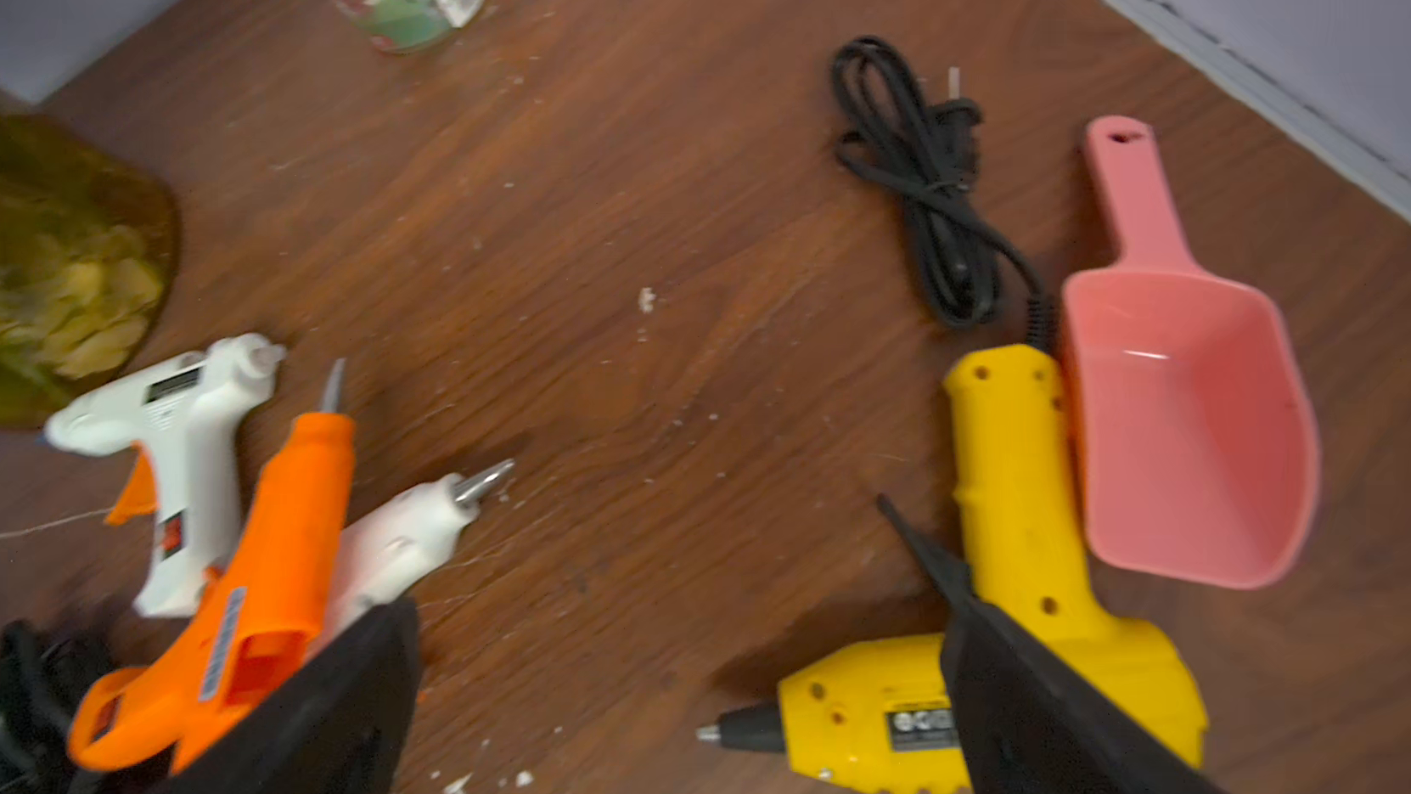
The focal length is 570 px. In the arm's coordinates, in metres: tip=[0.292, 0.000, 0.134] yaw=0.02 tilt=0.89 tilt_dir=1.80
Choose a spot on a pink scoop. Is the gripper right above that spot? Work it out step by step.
Pink scoop: pixel (1195, 425)
Going straight down, the gripper lands at: (759, 606)
Gap right in the picture ≈ 0.139 m
Gap up in the picture ≈ 0.050 m
Picture right, in the arm's axes = (cos(yaw), sin(yaw)) = (cos(0.02), sin(0.02)) = (1.000, 0.020)
Picture up, in the arm's axes = (-sin(yaw), cos(yaw)) = (-0.020, 1.000)
Move = gap right × picture right + gap up × picture up = 0.139 × (1.000, 0.020) + 0.050 × (-0.020, 1.000) = (0.138, 0.053) m
Target = tip + move = (0.292, 0.000) + (0.138, 0.053) = (0.430, 0.053) m
Length of the move = √(0.138² + 0.053²) = 0.148 m
Lined up (within 0.02 m)? 0.148 ≥ 0.02, so no
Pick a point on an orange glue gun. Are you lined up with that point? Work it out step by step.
Orange glue gun: pixel (177, 705)
Going straight down, the gripper lands at: (759, 606)
Gap right in the picture ≈ -0.184 m
Gap up in the picture ≈ -0.027 m
Picture right, in the arm's axes = (cos(yaw), sin(yaw)) = (cos(0.02), sin(0.02)) = (1.000, 0.020)
Picture up, in the arm's axes = (-sin(yaw), cos(yaw)) = (-0.020, 1.000)
Move = gap right × picture right + gap up × picture up = -0.184 × (1.000, 0.020) + (-0.027) × (-0.020, 1.000) = (-0.183, -0.031) m
Target = tip + move = (0.292, 0.000) + (-0.183, -0.031) = (0.109, -0.031) m
Length of the move = √((-0.183)² + (-0.031)²) = 0.186 m
Lined up (within 0.02 m)? 0.186 ≥ 0.02, so no
